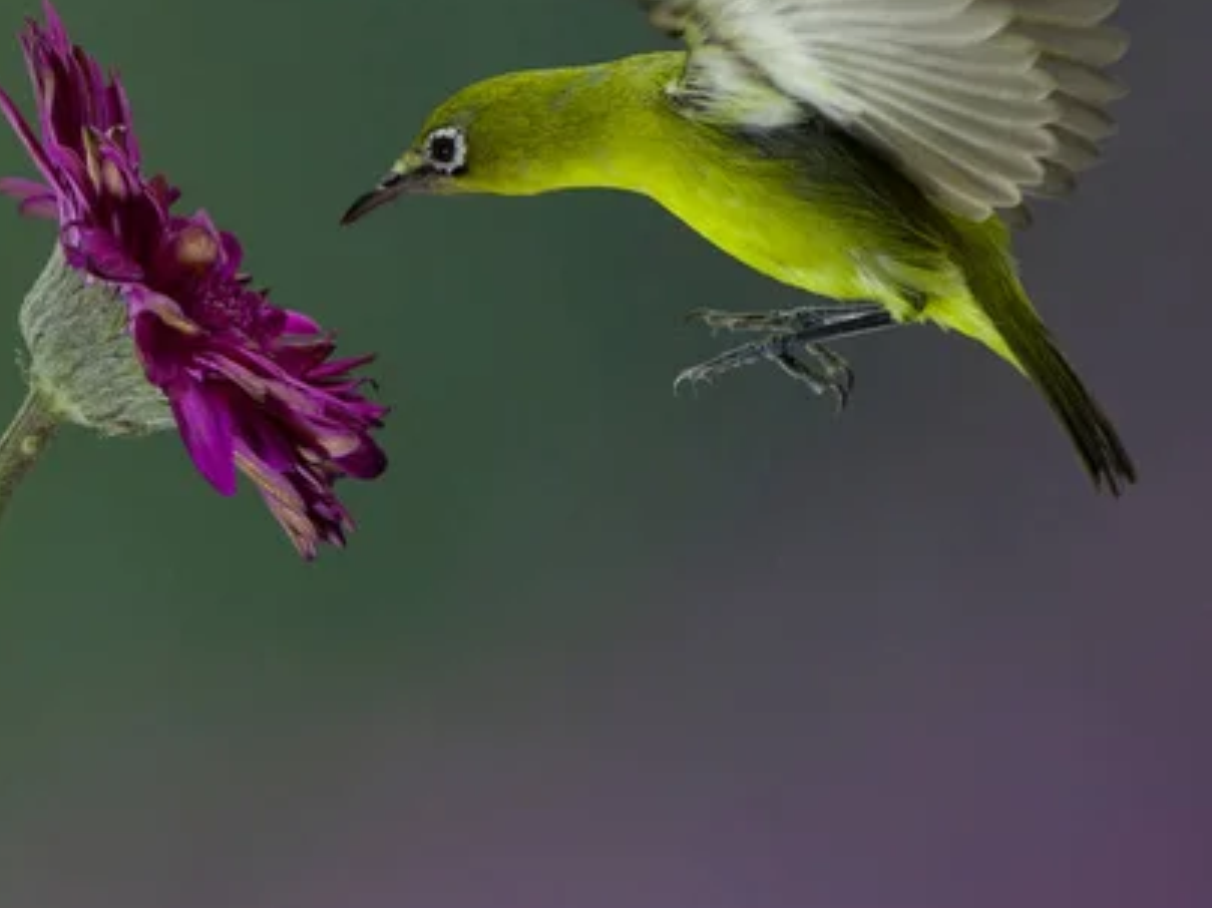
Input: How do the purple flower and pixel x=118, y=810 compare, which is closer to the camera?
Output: the purple flower
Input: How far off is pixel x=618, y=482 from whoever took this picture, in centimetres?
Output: 55.8 cm
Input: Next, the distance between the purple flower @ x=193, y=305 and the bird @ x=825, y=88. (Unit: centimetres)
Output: 10.2 cm
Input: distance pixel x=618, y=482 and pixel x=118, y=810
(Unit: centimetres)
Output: 10.1 cm
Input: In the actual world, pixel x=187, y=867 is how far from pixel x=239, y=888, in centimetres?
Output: 0.9 cm
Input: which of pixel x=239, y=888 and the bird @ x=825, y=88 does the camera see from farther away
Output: pixel x=239, y=888
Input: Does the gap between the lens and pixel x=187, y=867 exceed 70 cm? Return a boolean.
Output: false
